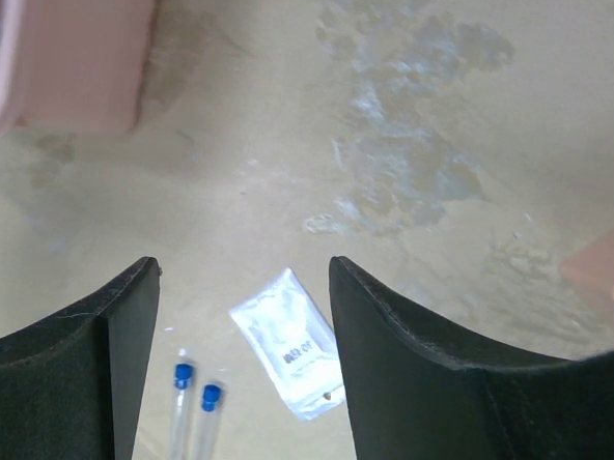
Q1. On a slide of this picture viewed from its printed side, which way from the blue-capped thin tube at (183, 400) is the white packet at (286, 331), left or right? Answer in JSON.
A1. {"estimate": "right"}

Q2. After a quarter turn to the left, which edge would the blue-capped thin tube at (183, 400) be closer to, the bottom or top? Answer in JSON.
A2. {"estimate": "bottom"}

